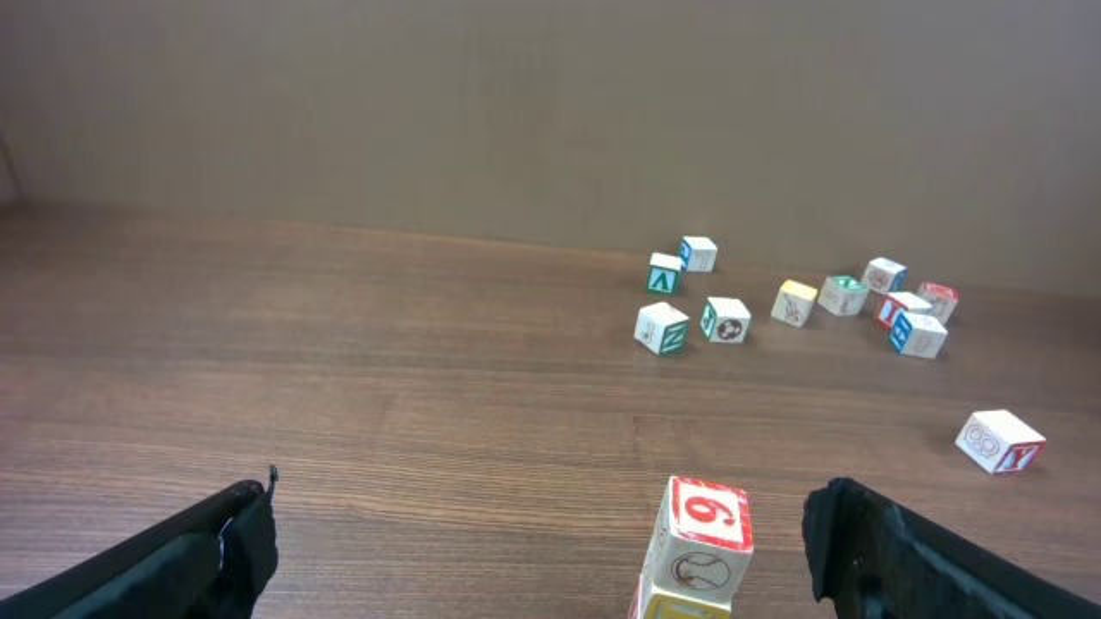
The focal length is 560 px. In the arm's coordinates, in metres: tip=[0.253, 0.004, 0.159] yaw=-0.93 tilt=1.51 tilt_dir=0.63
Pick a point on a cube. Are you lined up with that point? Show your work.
Cube: at (1000, 441)
Spot straight below the gripper: below the picture
Offset right in the picture ≈ 0.319 m
Offset up in the picture ≈ 0.214 m
Picture right, in the arm's axes = (cos(yaw), sin(yaw)) = (cos(-0.93), sin(-0.93)) = (0.598, -0.802)
Picture up, in the arm's axes = (-sin(yaw), cos(yaw)) = (0.802, 0.598)
Move = offset right · picture right + offset up · picture up = 0.319 · (0.598, -0.802) + 0.214 · (0.802, 0.598) = (0.362, -0.128) m
Target = tip + move = (0.253, 0.004) + (0.362, -0.128) = (0.615, -0.124) m
Length of the move = √(0.362² + (-0.128)²) = 0.384 m
Lined up (within 0.02 m)? 0.384 ≥ 0.02, so no
